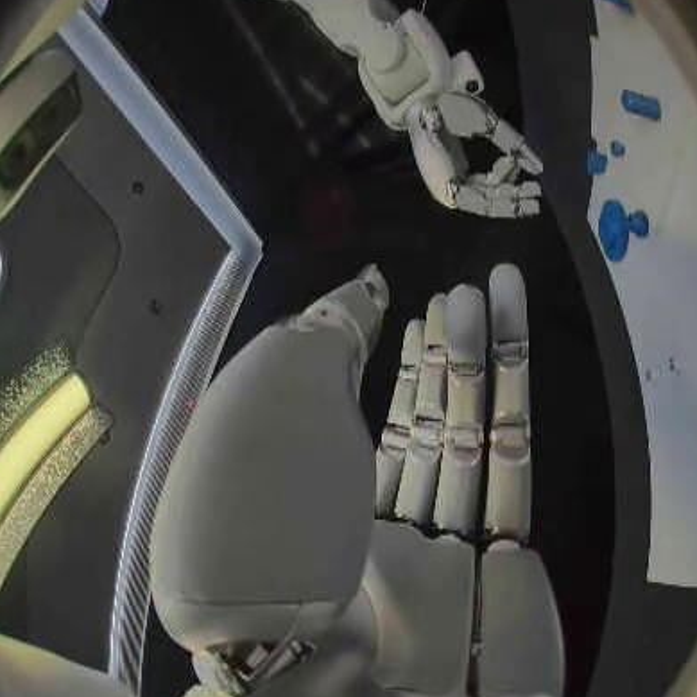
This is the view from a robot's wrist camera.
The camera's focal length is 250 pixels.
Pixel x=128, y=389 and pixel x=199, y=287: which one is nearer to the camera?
Pixel x=128, y=389
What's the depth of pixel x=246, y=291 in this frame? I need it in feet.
5.0 ft
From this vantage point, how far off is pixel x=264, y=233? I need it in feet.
5.4 ft
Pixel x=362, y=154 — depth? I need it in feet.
4.1 ft
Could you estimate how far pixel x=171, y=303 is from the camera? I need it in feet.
3.6 ft
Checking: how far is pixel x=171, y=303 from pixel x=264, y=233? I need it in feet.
2.6 ft
